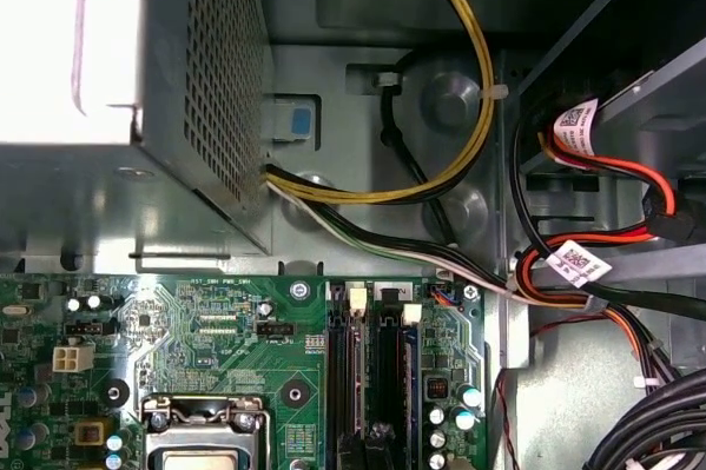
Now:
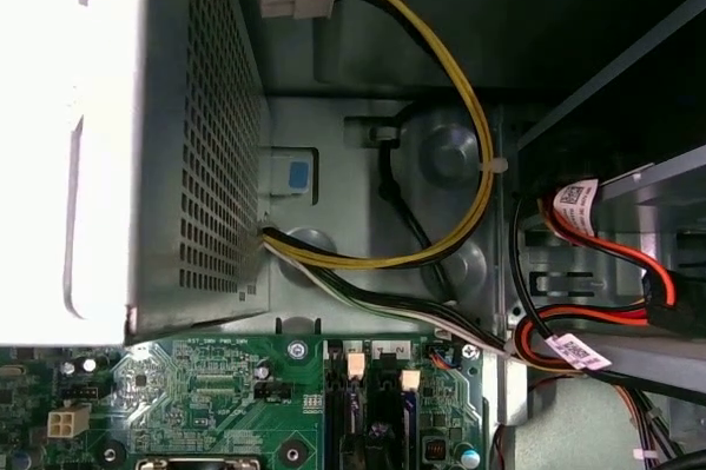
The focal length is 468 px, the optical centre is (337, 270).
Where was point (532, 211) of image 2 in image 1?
[532, 151]
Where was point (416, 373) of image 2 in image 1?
[418, 307]
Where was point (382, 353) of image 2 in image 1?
[384, 290]
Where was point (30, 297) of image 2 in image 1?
[39, 94]
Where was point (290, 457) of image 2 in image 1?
[292, 397]
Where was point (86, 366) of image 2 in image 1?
[91, 303]
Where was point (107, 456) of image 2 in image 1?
[111, 394]
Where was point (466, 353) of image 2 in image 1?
[467, 294]
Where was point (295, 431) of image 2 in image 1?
[297, 371]
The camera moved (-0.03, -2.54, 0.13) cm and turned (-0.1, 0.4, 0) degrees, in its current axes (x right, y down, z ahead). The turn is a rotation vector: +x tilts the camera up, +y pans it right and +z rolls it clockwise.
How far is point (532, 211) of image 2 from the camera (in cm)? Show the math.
Same point in image 1: (532, 151)
Lens distortion: small
Corrected for the turn = (532, 151) rotated by (0.1, -0.4, 0) degrees = (528, 150)
Disparity in y = 150 - 211 = -61 px
Pixels from centre = 150 - 270 = -120 px
Depth = (focal length * move down - pixels from centre * move ahead) / disparity = (468 * (-2.54) - (-120) * 0.13) / (-61) = (-1188.72 - (-15.6)) / (-61) = -1173.12 / (-61) = 19.2 cm
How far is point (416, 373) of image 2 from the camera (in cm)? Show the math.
Same point in image 1: (418, 307)
Lens distortion: small
Corrected for the turn = (418, 307) rotated by (0.1, -0.4, 0) degrees = (415, 306)
Disparity in y = 306 - 373 = -67 px
Pixels from centre = 306 - 270 = 36 px
Depth = (focal length * move down - pixels from centre * move ahead) / disparity = (468 * (-2.54) - 36 * 0.13) / (-67) = (-1188.72 - 4.68) / (-67) = -1193.4 / (-67) = 17.8 cm
